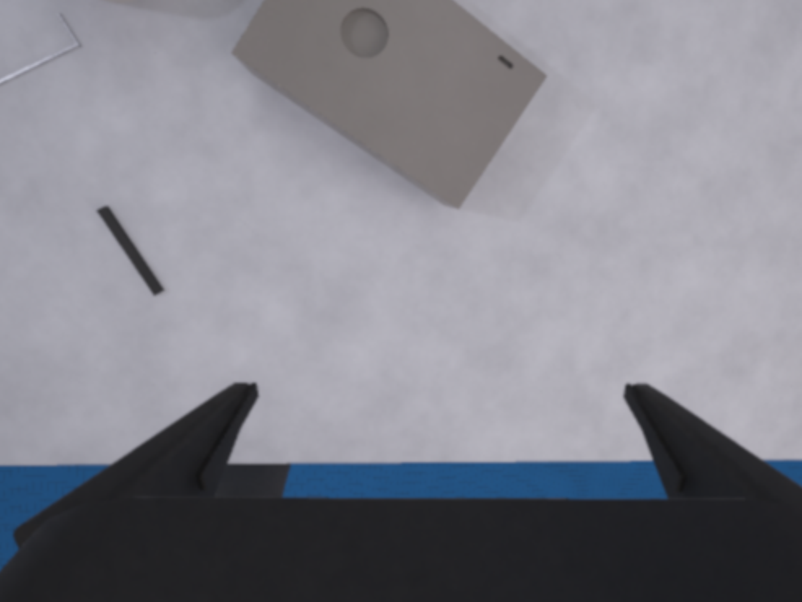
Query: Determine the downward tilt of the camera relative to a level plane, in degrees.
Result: 75
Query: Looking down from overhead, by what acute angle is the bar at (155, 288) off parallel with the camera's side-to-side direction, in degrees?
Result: 62
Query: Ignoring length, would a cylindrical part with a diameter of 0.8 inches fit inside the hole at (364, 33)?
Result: yes
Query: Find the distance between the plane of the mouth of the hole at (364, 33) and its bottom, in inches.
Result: 0.3
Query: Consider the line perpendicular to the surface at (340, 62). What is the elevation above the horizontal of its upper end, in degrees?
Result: 90
